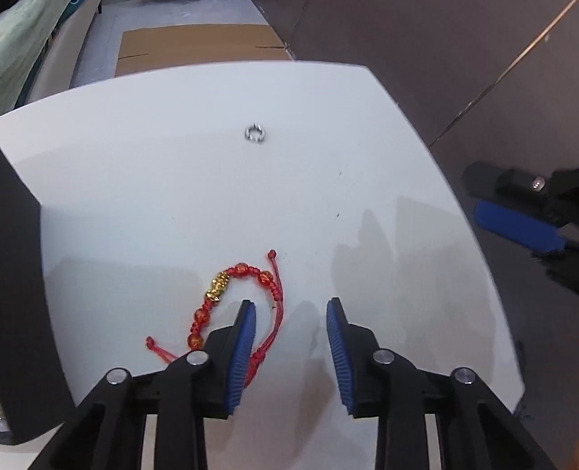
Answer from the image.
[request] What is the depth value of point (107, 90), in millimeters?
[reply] 150 millimeters
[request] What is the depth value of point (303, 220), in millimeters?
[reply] 157 millimeters
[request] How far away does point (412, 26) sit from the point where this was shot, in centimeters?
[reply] 48.1 centimeters
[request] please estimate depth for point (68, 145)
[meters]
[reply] 0.127 meters
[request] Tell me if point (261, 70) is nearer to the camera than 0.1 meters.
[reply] no
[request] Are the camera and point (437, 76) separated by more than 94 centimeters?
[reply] no
